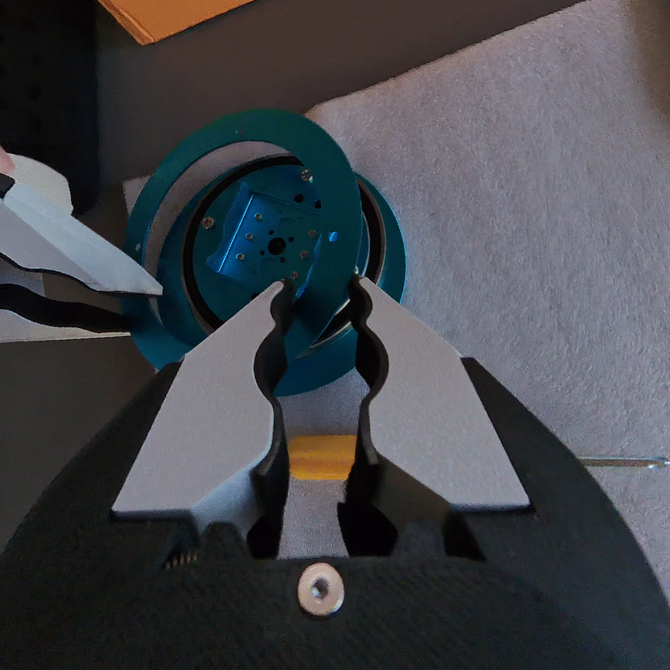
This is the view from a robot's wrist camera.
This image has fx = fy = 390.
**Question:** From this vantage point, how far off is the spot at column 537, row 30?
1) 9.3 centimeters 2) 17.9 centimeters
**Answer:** 2) 17.9 centimeters

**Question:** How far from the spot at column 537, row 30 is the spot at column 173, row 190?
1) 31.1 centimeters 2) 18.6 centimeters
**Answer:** 2) 18.6 centimeters

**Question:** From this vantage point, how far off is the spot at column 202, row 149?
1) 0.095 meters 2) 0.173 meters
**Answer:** 2) 0.173 meters

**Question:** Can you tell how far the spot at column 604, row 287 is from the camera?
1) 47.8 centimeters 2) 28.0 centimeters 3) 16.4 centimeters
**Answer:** 3) 16.4 centimeters

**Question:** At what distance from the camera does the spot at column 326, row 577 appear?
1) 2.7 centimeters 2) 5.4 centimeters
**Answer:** 2) 5.4 centimeters

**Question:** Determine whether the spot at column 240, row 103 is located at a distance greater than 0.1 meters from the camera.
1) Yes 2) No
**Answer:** 1) Yes

